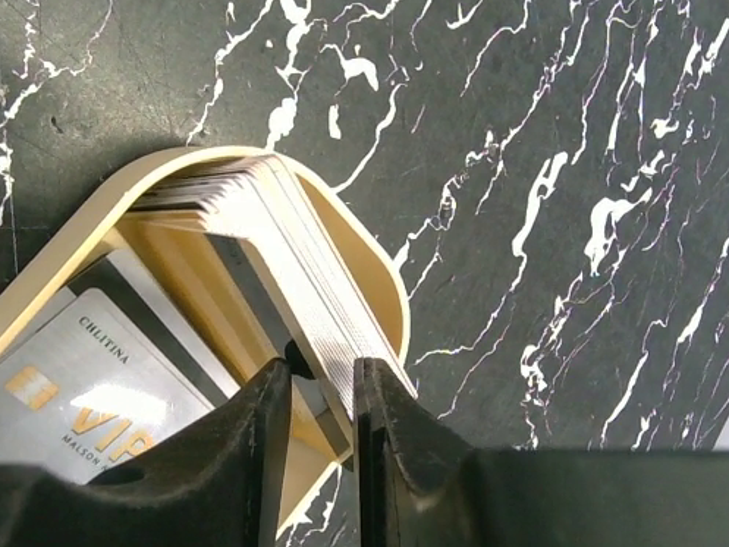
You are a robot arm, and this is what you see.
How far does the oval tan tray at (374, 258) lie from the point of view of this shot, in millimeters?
191

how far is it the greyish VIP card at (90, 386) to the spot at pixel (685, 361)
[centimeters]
35.8

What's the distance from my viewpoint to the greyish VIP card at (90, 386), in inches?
6.5

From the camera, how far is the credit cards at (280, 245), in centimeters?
14.2

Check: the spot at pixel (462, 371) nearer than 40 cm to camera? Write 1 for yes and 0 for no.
1

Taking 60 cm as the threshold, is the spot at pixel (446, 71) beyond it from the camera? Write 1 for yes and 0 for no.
0

